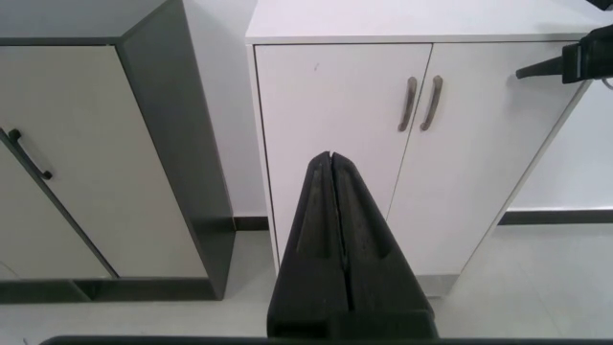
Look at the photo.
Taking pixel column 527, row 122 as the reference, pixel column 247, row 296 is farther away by 44.9 centimeters.
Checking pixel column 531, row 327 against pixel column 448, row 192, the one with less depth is pixel column 448, row 192.
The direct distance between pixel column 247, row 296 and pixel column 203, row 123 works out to 52.3 centimeters.
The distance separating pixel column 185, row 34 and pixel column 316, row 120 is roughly 35.7 centimeters.
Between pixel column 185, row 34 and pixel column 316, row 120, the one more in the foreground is pixel column 316, row 120.
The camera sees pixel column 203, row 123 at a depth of 75.9 centimeters.
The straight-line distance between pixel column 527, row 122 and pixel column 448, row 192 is 17.8 centimeters.
